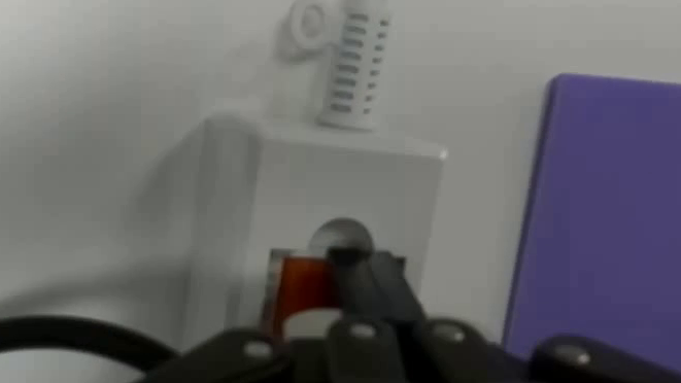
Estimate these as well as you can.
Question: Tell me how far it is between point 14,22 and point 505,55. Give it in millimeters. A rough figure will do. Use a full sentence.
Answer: The Euclidean distance from point 14,22 to point 505,55 measures 134 mm.

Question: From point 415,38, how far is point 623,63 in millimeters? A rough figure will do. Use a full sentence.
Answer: The segment joining point 415,38 and point 623,63 has a length of 69 mm.

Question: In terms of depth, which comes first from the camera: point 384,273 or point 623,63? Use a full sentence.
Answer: Point 384,273 and point 623,63 differ in depth, and the closer of them is point 384,273.

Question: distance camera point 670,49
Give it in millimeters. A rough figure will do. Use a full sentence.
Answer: The camera sees point 670,49 at a depth of 246 mm.

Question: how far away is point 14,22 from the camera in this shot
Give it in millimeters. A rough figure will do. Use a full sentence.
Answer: The picture puts point 14,22 at a depth of 171 mm.

